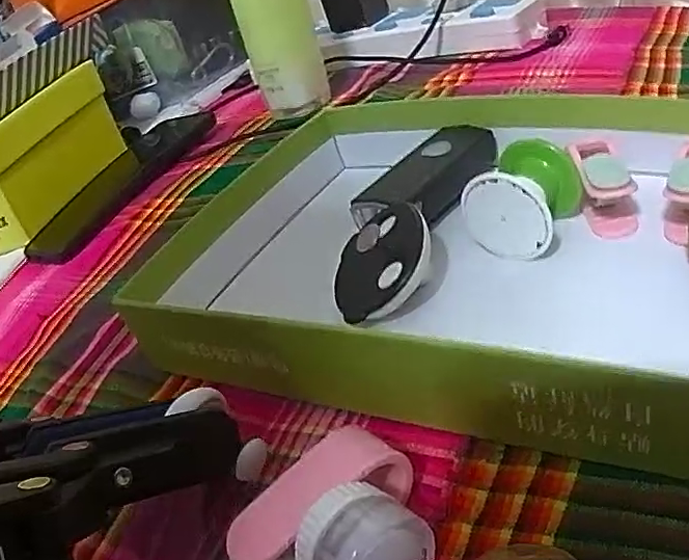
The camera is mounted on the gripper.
> From the camera's point of view, is the spot at pixel (131, 47) more than 110 centimetres away? Answer in JSON.
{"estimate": false}
> From the camera's point of view, is the spot at pixel (328, 210) more than 10 centimetres away? Answer in JSON.
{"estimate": true}
> From the camera's point of view, is the spot at pixel (596, 433) more than 6.6 centimetres away? Answer in JSON.
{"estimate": true}
> From the camera's point of view, is the spot at pixel (360, 479) more than 30 centimetres away? Answer in JSON.
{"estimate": false}
> From the camera's point of view, is the spot at pixel (517, 442) more than 9 centimetres away? Answer in JSON.
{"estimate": true}
> From the camera's point of view, is the spot at pixel (33, 85) more than 30 centimetres away? Answer in JSON.
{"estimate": true}
